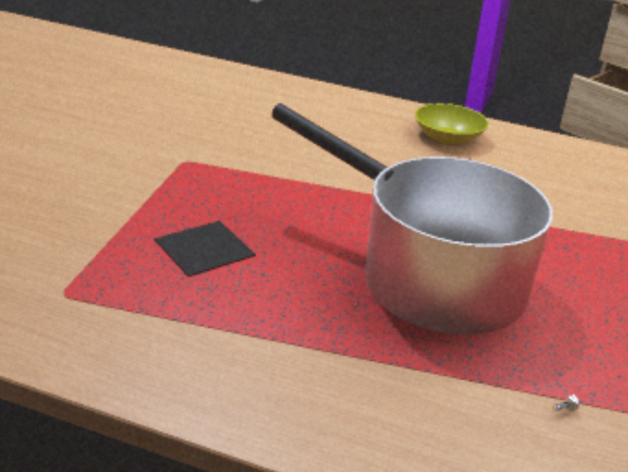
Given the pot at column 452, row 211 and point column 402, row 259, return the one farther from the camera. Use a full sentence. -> Of the pot at column 452, row 211 and point column 402, row 259, the more remote from the camera is the pot at column 452, row 211.
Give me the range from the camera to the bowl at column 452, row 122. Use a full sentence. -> The z-distance from the camera to the bowl at column 452, row 122 is 129.7 cm.
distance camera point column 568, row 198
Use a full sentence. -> Seen from the camera, point column 568, row 198 lies at a depth of 111.5 cm.
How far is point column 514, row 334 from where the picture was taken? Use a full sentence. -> Point column 514, row 334 is at a depth of 83.3 cm.
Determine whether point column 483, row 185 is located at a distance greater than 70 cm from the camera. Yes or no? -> Yes.
